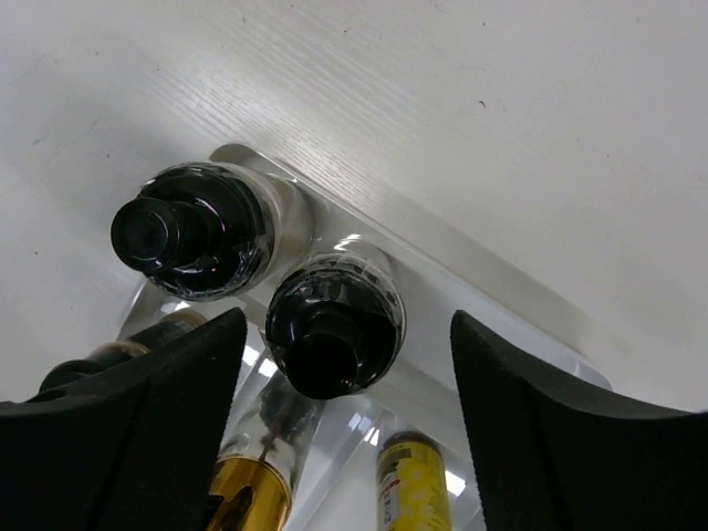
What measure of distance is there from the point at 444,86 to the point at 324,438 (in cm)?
24.4

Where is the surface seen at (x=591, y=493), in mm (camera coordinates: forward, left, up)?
(61, -32, -33)

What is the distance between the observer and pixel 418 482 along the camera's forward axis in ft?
0.772

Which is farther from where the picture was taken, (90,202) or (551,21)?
(90,202)

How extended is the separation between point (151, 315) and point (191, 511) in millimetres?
216

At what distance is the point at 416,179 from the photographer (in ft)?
0.906

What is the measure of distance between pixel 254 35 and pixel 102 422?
265 millimetres

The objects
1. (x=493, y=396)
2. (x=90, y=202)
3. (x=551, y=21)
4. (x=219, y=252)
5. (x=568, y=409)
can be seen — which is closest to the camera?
(x=568, y=409)

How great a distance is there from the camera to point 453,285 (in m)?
0.280

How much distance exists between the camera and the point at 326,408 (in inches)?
11.58

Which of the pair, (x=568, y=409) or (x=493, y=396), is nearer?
(x=568, y=409)

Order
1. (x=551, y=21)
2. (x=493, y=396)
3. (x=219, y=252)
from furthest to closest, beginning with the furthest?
(x=551, y=21) → (x=219, y=252) → (x=493, y=396)

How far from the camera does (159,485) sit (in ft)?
0.289

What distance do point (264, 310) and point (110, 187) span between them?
0.133 m

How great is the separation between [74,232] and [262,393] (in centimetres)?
17.3

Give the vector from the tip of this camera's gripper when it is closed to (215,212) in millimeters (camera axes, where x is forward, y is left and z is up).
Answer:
(15, 51, 38)

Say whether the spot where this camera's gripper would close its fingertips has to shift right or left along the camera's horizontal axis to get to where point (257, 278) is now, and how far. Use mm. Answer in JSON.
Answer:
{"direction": "left", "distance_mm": 39}

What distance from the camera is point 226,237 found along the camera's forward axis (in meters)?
0.164

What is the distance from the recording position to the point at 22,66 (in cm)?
28.4

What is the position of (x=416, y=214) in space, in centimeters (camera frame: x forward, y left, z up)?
(27.8, -3.4, 3.1)

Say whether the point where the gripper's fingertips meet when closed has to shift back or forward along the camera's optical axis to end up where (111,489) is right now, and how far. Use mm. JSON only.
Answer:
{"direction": "back", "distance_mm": 77}

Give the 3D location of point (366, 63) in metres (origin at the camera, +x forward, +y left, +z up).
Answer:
(0.270, -0.002, 0.124)

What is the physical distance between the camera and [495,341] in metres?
0.111

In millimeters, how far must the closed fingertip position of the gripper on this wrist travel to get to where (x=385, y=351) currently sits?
30

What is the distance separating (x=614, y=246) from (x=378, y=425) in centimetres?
19.3

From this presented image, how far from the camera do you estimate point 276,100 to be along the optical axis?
0.276 metres

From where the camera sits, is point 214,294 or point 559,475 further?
point 214,294
